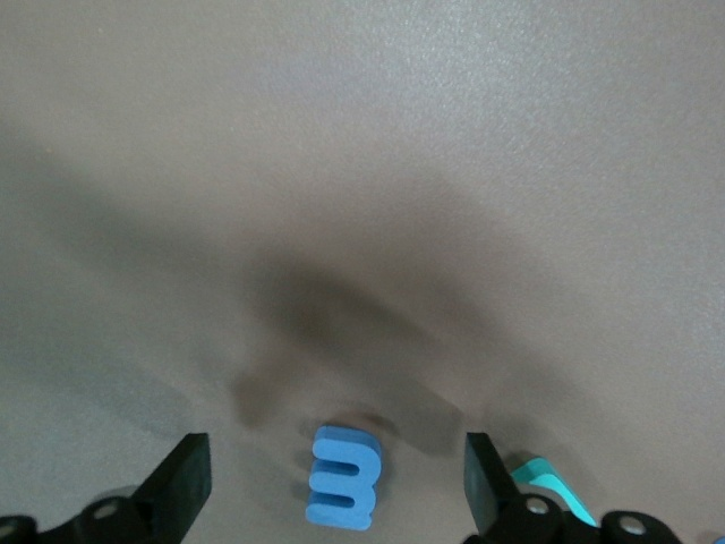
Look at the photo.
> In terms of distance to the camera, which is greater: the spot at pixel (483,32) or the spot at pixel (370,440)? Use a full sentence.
Given the spot at pixel (483,32) and the spot at pixel (370,440), the farther one from the lens is the spot at pixel (370,440).
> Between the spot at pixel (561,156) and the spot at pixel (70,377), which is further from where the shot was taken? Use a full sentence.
Of the spot at pixel (70,377) and the spot at pixel (561,156), the one farther from the camera is the spot at pixel (70,377).
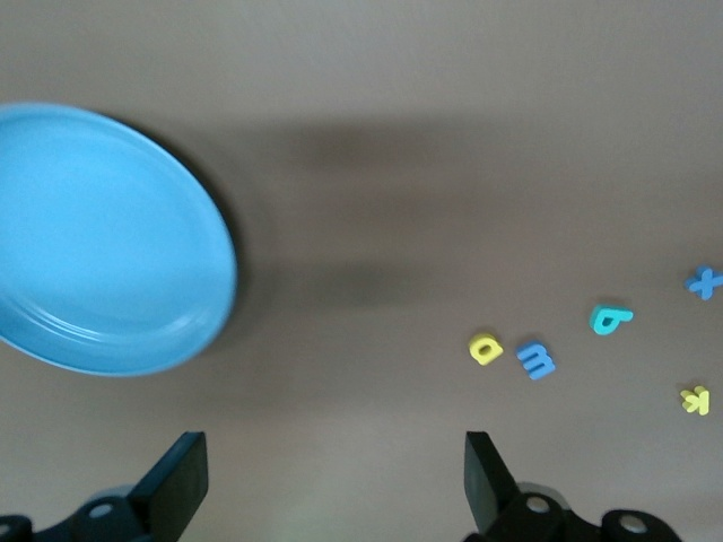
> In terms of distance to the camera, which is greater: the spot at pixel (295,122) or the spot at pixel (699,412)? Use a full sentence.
Given the spot at pixel (295,122) and the spot at pixel (699,412), the farther one from the lens is the spot at pixel (699,412).
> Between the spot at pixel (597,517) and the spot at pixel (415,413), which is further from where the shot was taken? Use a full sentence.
Of the spot at pixel (415,413) and the spot at pixel (597,517), the one farther from the camera is the spot at pixel (597,517).
